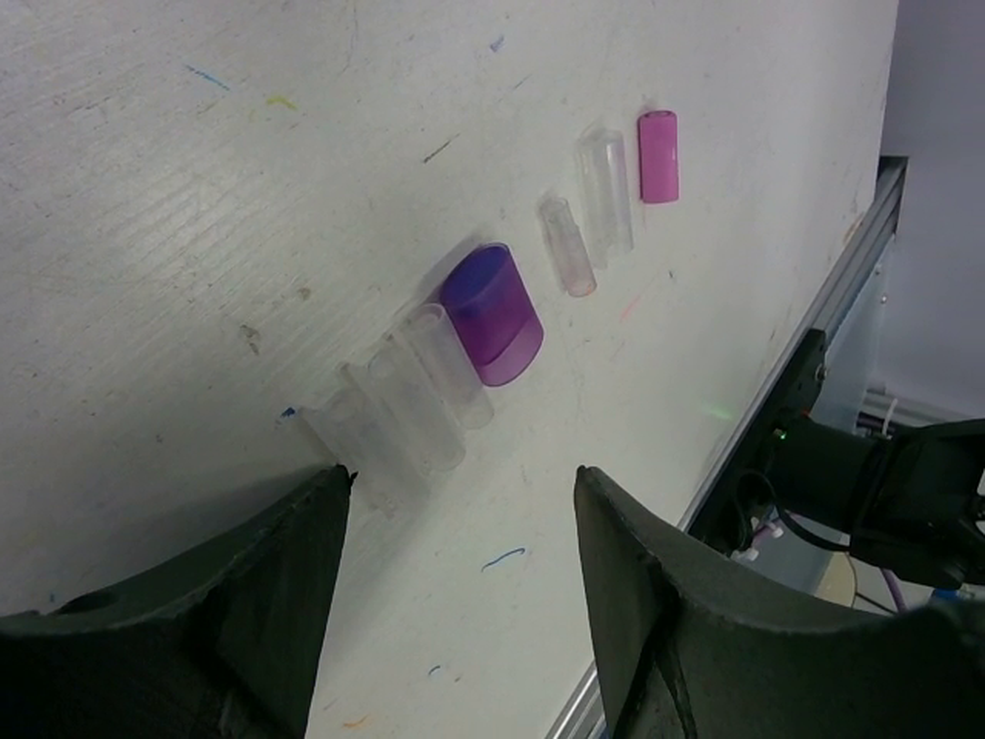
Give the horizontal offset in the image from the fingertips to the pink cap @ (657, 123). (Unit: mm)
It's 63 mm to the right.
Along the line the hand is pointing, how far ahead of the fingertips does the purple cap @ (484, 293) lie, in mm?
Roughly 36 mm.
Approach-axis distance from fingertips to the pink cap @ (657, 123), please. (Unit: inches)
4.8 in in the pointing direction.
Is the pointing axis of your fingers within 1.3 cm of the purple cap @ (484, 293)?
Nope
